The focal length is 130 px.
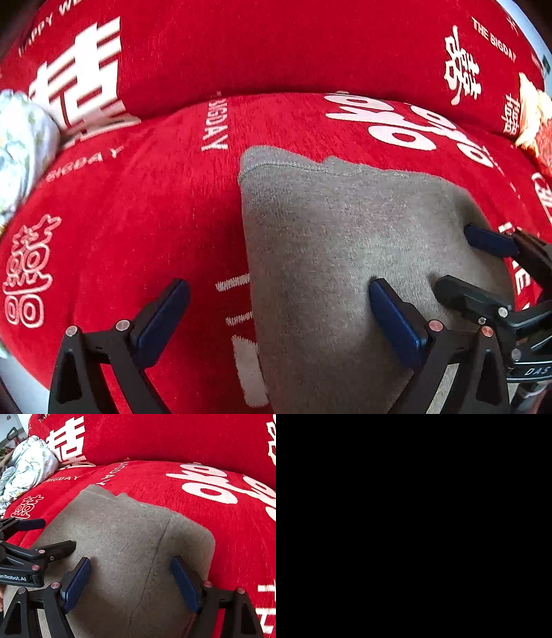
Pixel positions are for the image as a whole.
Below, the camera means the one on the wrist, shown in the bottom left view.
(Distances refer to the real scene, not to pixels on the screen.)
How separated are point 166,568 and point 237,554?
0.10 meters

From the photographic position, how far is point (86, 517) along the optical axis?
16.0 centimetres

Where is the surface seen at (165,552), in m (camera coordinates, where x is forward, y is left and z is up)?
(0.113, -0.025, -0.024)

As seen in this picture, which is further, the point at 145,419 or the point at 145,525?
the point at 145,419

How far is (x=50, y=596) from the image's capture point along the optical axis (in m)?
0.06

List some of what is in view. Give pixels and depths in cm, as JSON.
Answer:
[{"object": "grey garment", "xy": [134, 546], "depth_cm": 12.2}, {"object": "crumpled white floral cloth", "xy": [27, 470], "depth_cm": 43.6}, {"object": "sofa backrest", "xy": [165, 424], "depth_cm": 26.7}]

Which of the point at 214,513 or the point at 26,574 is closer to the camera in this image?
the point at 26,574

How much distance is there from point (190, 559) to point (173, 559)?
16 millimetres

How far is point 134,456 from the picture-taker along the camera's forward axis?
1.298 feet

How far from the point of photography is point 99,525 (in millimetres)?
147

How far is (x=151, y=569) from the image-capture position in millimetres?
105

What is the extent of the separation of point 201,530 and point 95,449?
483 millimetres

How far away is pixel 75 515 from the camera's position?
16.8cm

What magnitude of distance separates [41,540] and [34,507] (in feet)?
1.05

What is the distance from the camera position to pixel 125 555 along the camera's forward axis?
0.12 m

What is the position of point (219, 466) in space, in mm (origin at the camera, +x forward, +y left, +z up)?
(298, -244, 176)

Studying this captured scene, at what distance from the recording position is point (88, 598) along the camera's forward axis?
0.308 feet

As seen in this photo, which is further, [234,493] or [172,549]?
[234,493]
